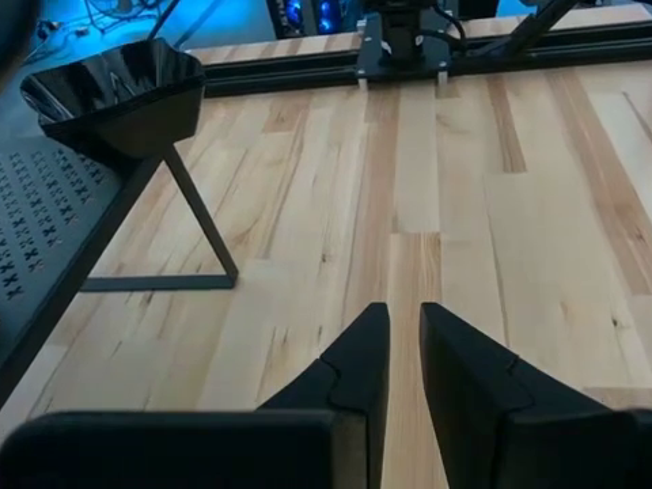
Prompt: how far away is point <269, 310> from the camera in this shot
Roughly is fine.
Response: 0.37 m

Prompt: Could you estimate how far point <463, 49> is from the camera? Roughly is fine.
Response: 0.58 m

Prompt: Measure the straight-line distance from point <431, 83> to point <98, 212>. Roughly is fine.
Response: 0.47 m

